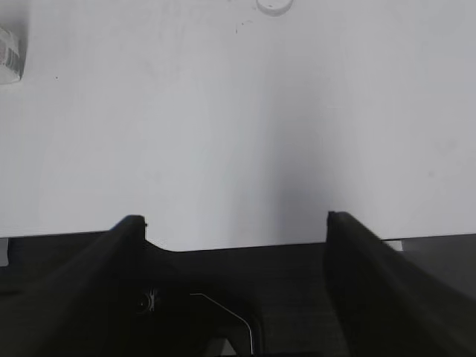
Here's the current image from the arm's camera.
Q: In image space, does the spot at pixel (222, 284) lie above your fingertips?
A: No.
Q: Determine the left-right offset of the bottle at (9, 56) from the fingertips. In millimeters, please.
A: Around 227 mm to the left.
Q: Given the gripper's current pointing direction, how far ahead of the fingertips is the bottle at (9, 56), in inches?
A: The bottle at (9, 56): 11.7 in.
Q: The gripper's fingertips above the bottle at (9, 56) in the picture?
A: No.
